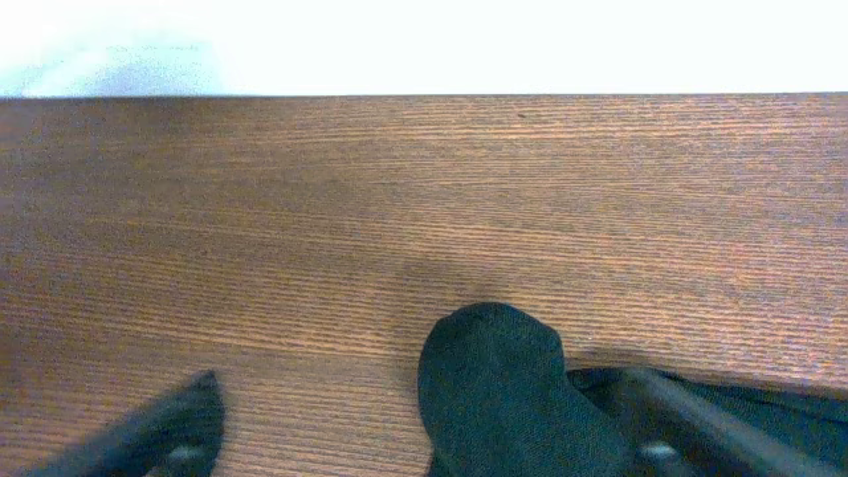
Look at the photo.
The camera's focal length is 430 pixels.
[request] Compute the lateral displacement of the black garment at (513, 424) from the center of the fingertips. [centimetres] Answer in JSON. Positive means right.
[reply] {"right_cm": 3.4}
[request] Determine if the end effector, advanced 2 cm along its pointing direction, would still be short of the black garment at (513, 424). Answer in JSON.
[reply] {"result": true}
